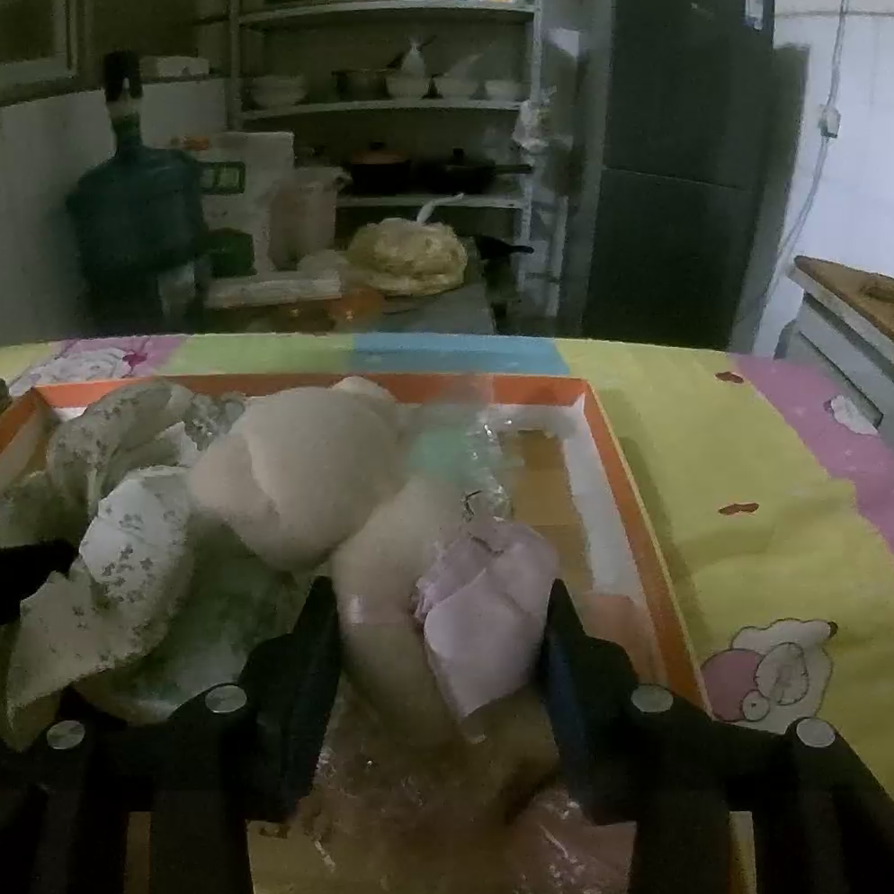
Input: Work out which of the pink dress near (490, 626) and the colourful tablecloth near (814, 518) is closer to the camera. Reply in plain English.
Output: Checking the pink dress near (490, 626) against the colourful tablecloth near (814, 518), the one with less depth is the pink dress.
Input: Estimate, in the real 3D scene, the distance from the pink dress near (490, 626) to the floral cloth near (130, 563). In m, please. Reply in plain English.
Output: The straight-line distance between the pink dress near (490, 626) and the floral cloth near (130, 563) is 0.076 meters.
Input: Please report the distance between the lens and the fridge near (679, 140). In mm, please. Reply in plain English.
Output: Relative to the camera, the fridge near (679, 140) sits at a depth of 1421 millimeters.
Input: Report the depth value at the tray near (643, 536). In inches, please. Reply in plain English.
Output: The range from the camera to the tray near (643, 536) is 6.8 inches.
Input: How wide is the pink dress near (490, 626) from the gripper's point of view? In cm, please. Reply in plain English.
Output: The estimated width of the pink dress near (490, 626) is 2.5 centimeters.
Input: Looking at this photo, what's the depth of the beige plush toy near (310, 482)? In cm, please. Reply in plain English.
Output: In this image, the depth of the beige plush toy near (310, 482) is roughly 10.3 centimeters.
